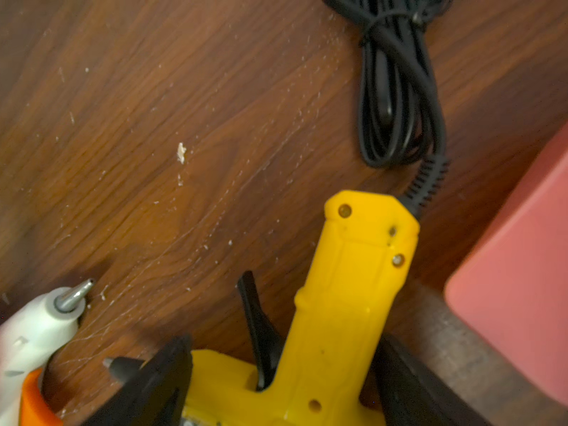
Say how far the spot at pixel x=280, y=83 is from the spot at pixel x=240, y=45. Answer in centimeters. 3.2 cm.
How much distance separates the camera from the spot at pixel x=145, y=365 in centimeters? 7.0 cm.
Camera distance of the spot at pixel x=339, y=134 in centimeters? 11.1 cm.
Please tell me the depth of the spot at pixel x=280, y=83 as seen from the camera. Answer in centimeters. 12.0 cm.
